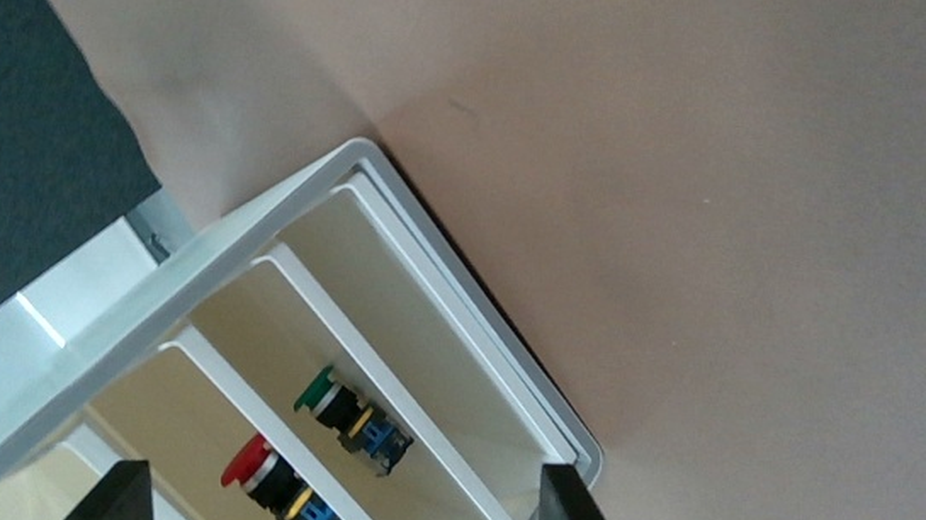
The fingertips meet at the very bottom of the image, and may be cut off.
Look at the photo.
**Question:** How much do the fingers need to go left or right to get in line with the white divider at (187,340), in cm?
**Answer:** 9.0 cm left

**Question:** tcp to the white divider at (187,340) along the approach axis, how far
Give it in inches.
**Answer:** About 6.5 in

